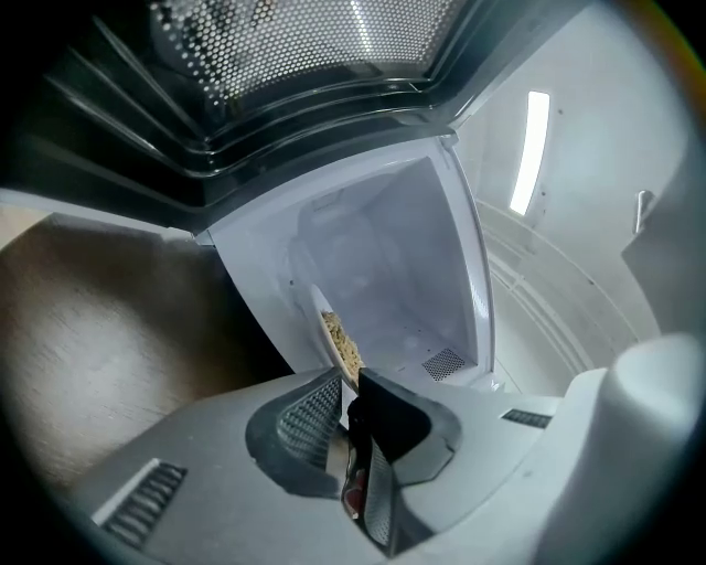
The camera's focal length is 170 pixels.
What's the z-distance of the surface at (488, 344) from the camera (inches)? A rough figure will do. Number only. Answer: 7
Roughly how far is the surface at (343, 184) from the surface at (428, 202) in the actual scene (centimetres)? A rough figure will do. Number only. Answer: 10
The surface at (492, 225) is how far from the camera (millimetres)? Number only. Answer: 2135
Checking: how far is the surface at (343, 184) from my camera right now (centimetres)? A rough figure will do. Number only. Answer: 12
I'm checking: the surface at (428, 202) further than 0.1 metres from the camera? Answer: yes
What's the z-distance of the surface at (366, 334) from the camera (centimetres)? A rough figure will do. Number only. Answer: 38
